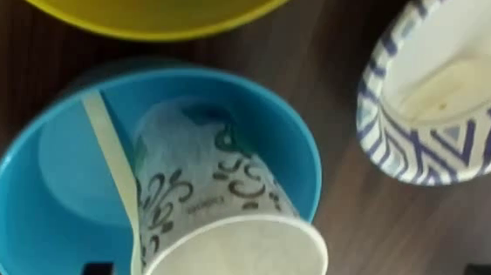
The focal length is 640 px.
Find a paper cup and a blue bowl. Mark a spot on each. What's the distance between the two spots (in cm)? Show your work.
Paper cup: at (232, 250), depth ~ 35.0 cm
Blue bowl: at (57, 224), depth ~ 38.2 cm
Difference across the image ~ 10.2 cm
Depth difference = 38.2 - 35.0 = 3.2 cm
Total distance = sqrt(difference across the image**2 + depth difference**2) = sqrt(10.2**2 + 3.2**2) = 10.7 cm
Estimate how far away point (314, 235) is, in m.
0.28
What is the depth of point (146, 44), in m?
0.34
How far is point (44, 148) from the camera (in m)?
0.36
